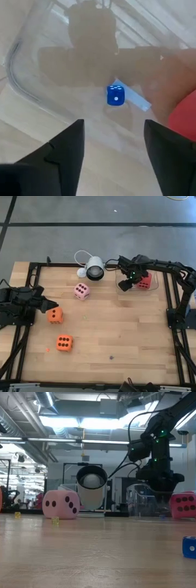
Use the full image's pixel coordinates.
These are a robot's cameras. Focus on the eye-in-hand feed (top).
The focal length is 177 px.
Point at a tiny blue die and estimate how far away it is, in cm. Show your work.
Pixel: (116, 95)
Opposite edges: (115, 85), (115, 105)
Apparent size = 105 − 85 = 20 px
Real size ≈ 1.8 cm
Distance = focal length × real size ÷ apparent size = 177 × 1.8 ÷ 20 = 15.9 cm
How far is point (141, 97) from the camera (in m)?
0.162
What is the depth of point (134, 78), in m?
0.155
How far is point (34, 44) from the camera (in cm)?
14.3
